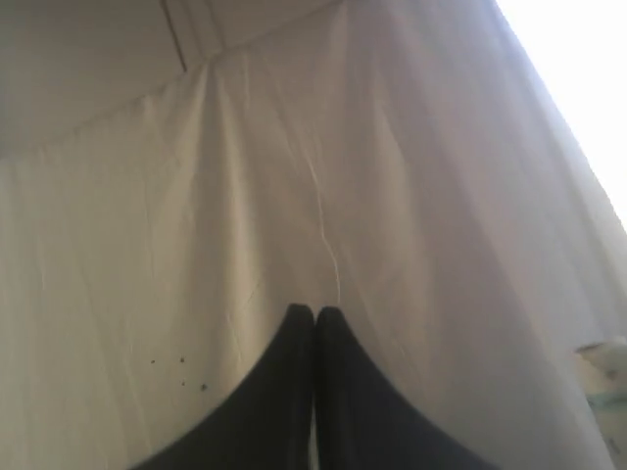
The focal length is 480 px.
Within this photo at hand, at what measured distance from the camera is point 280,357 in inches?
3.53

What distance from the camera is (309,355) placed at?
0.319 feet

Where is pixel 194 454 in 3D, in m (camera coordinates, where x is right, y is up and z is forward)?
(-0.014, -0.029, 0.060)

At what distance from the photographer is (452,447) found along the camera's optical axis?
0.064m

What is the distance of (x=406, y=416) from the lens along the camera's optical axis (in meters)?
0.073

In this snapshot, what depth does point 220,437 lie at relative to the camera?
6.5 cm

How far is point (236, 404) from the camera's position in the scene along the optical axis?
74 millimetres

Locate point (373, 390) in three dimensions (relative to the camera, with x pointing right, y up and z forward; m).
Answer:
(0.010, -0.029, 0.080)

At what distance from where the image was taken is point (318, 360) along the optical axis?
95 mm

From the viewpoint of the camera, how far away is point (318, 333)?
4.01 inches

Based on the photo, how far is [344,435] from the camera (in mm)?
67

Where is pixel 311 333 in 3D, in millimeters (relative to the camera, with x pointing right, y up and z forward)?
(0, -25, 102)
